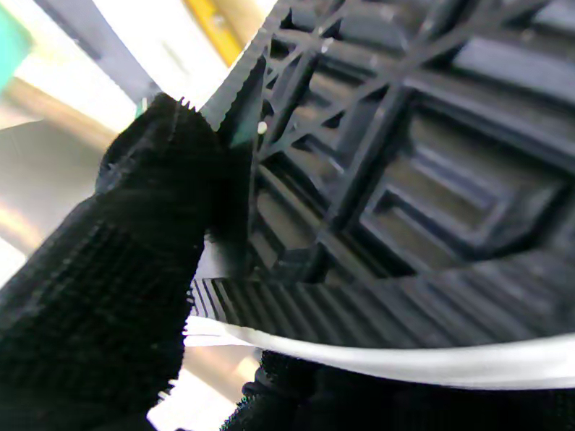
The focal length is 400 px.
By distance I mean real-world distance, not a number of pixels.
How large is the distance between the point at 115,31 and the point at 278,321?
0.170 metres

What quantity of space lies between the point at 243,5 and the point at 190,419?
1.433 ft

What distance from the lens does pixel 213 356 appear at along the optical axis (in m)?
0.481

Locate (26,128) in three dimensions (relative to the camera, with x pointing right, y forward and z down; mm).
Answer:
(-399, 659, -132)

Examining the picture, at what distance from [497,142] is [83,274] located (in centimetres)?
6.7

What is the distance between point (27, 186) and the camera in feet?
2.053

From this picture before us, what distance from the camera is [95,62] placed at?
22.1 centimetres

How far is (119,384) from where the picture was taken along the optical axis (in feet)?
0.206

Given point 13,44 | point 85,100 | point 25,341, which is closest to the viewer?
point 25,341

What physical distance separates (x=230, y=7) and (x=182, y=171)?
158 millimetres

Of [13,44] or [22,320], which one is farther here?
[13,44]

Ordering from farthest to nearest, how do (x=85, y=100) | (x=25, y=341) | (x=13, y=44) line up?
(x=85, y=100) → (x=13, y=44) → (x=25, y=341)

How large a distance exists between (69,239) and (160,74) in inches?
6.02

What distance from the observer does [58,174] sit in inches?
24.72

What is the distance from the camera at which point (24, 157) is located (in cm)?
64.2

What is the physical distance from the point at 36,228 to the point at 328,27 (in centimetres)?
63.0

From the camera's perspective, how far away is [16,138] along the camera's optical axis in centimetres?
65.3

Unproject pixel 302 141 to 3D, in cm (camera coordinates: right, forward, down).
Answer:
(0.4, 8.7, -1.6)

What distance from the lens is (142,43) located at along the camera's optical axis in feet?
0.629

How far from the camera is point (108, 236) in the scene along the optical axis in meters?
0.071

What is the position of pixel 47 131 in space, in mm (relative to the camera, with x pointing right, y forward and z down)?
(-365, 655, -126)

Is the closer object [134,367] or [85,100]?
[134,367]

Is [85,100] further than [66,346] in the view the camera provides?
Yes
